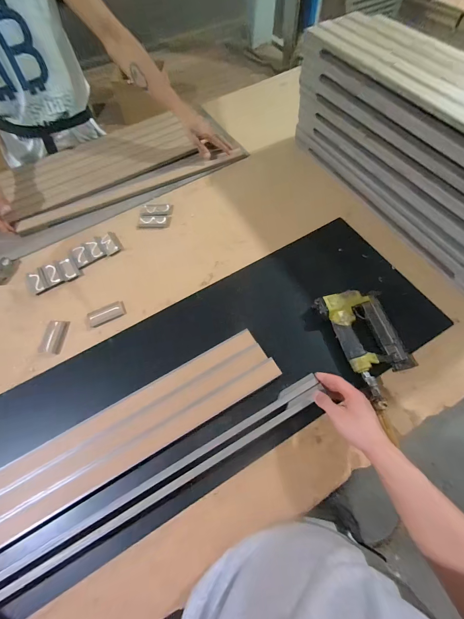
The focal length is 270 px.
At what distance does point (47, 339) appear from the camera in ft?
2.01

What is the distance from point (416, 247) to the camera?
0.66m

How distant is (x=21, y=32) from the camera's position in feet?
2.23

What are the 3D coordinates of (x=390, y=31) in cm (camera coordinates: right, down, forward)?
(35.9, -62.9, 60.6)

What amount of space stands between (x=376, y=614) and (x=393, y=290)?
0.55 meters

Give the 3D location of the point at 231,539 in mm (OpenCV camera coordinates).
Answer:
(-1, 407, 473)

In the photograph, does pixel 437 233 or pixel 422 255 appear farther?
pixel 422 255

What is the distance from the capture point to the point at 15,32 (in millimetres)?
674

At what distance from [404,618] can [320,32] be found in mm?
1035

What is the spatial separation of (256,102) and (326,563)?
1.31 meters

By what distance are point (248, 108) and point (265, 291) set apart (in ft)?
2.75

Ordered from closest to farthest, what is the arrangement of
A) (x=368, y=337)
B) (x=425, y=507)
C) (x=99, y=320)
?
(x=425, y=507), (x=368, y=337), (x=99, y=320)

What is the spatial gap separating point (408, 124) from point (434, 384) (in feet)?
1.73

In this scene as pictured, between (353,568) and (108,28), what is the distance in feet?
4.01

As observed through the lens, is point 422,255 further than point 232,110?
No

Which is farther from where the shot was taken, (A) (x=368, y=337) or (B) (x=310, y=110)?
(B) (x=310, y=110)

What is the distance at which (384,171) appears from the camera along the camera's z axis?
63.3cm

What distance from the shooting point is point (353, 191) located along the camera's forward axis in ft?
2.49

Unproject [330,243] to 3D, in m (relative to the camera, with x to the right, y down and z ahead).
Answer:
(0.248, -0.166, 0.672)

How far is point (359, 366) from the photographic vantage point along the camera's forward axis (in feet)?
1.74

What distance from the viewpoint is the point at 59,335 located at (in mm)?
619

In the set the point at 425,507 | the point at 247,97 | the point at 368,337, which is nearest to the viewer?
the point at 425,507

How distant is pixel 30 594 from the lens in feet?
1.38
